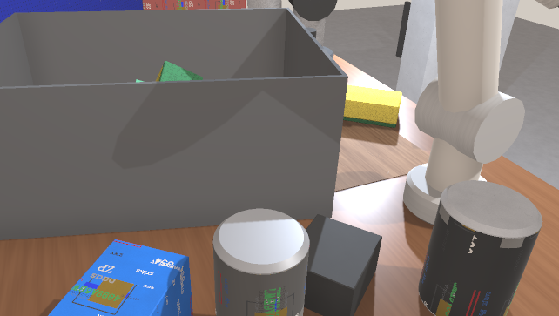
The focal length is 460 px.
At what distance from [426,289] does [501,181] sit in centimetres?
26.7

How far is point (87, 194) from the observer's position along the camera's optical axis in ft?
1.518

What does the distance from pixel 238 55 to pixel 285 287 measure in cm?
49.1

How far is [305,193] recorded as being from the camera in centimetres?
51.0

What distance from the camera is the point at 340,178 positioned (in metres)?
0.607

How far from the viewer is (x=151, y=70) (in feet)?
2.319

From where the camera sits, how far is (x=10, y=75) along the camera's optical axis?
23.54 inches

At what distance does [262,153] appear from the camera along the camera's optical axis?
0.474m

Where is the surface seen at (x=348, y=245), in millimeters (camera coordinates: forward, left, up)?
(426, -62, -80)

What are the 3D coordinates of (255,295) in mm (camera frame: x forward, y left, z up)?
(299, 16, -89)

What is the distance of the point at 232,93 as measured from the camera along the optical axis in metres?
0.435

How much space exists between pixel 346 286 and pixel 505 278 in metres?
0.122

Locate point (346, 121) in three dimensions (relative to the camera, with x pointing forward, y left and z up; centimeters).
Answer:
(75.5, -10.7, 6.0)

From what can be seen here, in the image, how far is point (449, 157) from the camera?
1.657 ft

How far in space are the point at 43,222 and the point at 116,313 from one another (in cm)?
21.8

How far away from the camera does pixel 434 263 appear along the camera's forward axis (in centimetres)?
40.1

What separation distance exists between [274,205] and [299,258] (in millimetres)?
211
